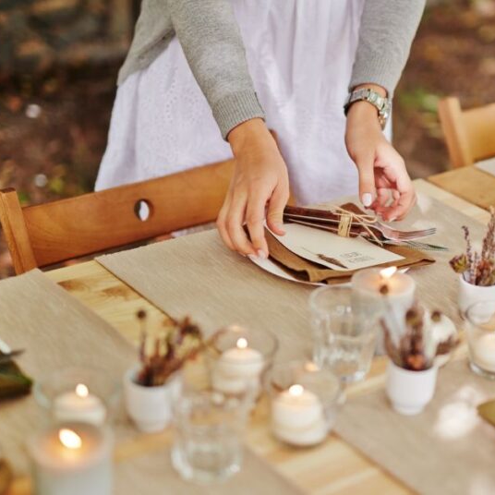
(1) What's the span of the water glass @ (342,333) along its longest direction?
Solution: That's around 9 cm.
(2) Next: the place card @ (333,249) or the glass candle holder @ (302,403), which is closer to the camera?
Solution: I'd say the glass candle holder.
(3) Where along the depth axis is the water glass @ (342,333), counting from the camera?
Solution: That's 145 cm.
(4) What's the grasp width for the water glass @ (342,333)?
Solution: roughly 6 cm
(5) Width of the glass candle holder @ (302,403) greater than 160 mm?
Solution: No.
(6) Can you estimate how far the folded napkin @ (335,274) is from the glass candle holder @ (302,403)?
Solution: The distance is about 29 cm.
